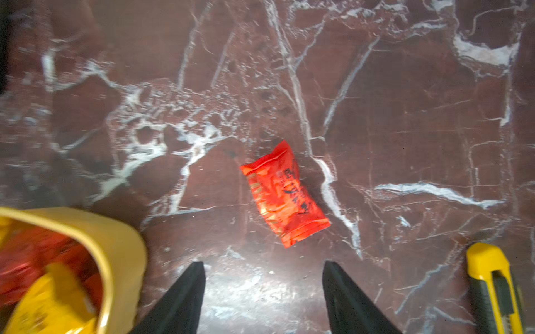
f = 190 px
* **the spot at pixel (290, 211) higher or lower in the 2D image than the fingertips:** higher
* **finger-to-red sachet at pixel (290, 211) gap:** 0.09m
